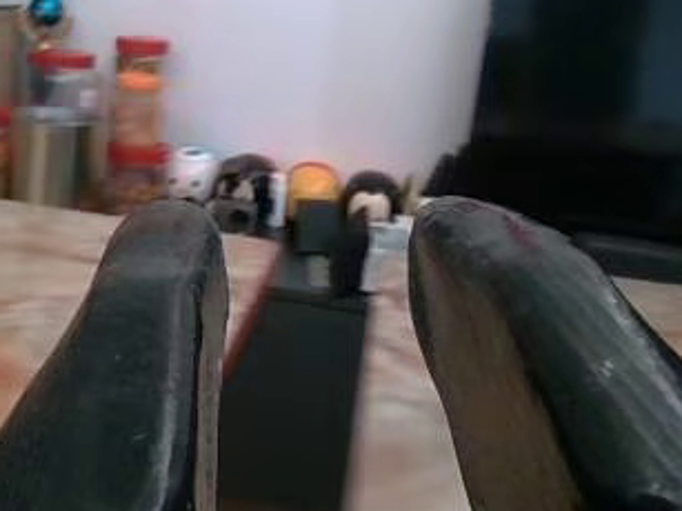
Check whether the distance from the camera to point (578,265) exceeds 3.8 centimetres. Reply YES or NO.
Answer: YES
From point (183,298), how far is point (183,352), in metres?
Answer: 0.007
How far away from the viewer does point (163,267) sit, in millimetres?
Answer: 79
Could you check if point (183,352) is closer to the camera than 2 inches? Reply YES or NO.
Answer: NO
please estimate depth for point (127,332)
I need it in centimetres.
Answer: 7.0
